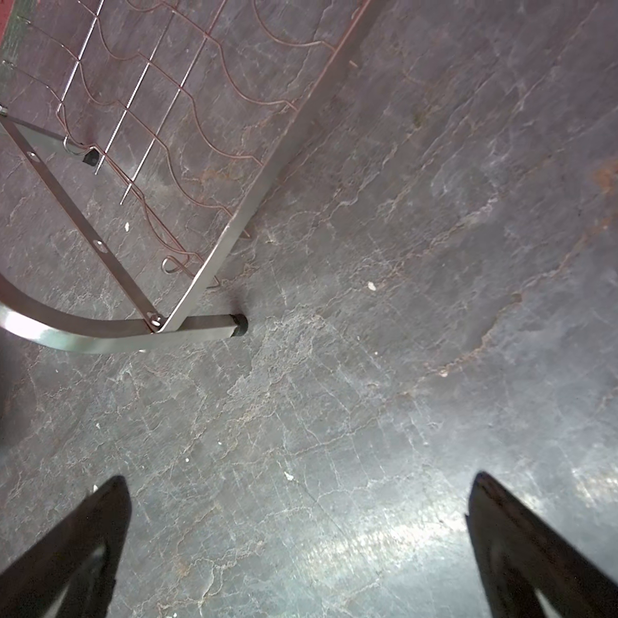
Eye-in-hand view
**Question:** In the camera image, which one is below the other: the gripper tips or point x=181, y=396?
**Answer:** The gripper tips.

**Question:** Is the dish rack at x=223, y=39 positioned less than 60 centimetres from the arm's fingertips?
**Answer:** Yes.

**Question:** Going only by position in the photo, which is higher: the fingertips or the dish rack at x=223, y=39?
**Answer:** The dish rack at x=223, y=39.

